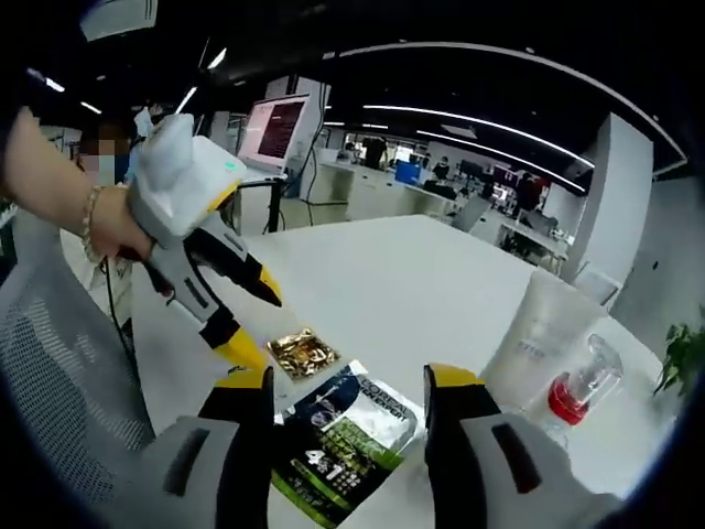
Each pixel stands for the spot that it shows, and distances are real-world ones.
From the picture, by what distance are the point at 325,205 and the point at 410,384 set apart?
11.993 feet

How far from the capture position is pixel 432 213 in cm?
265.7

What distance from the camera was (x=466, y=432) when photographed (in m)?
0.051

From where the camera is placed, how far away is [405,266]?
1.768 ft

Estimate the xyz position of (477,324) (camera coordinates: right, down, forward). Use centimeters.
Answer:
(23.4, 10.8, 36.9)

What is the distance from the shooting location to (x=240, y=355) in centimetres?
16.5

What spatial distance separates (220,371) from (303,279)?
0.228 m

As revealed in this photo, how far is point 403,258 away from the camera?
57.9 centimetres

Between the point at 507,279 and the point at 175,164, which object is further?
the point at 507,279

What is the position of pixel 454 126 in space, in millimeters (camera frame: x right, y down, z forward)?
(2507, -3320, 4416)

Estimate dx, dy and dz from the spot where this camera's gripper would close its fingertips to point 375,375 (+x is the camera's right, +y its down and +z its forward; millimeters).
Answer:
(19, 73, 122)

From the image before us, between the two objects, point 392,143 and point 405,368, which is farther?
point 392,143

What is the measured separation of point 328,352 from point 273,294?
99 mm

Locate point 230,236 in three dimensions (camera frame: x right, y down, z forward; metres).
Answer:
(-0.118, -0.029, 0.210)

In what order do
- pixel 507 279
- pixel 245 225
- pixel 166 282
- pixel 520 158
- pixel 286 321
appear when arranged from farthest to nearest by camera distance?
1. pixel 520 158
2. pixel 245 225
3. pixel 507 279
4. pixel 286 321
5. pixel 166 282

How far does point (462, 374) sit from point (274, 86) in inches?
201.90

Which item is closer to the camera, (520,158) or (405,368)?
(405,368)

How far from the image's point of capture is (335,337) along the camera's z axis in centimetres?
29.6

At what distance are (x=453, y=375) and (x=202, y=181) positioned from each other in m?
0.174

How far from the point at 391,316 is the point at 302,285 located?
15.7cm

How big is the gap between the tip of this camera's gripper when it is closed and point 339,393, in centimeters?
11.8

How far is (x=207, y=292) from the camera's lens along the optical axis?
154 millimetres

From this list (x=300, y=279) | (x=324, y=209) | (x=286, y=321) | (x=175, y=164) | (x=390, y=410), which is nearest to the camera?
(x=175, y=164)

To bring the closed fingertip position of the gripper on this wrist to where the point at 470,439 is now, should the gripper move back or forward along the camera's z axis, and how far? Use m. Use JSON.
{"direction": "back", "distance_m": 0.081}

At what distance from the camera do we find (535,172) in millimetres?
3748

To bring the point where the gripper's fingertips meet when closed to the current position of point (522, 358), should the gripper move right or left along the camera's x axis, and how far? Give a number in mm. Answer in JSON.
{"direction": "right", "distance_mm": 98}

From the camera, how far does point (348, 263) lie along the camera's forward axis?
494 millimetres
